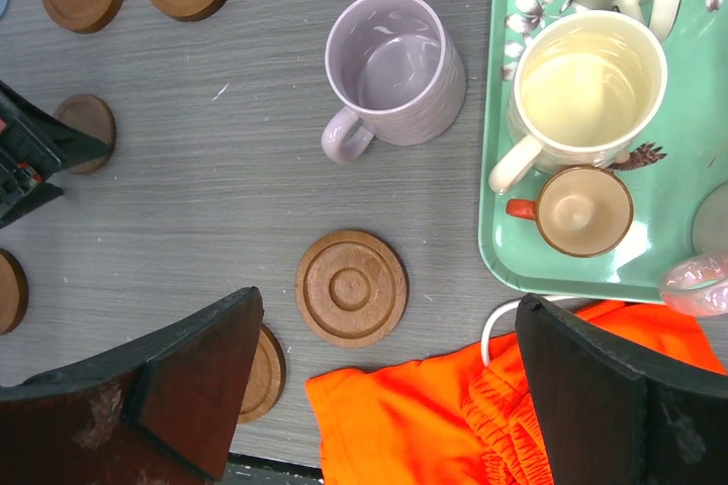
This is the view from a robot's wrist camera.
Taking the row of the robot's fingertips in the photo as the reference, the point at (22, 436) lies below it.
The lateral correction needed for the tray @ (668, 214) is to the right.
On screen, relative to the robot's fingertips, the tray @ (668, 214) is higher.
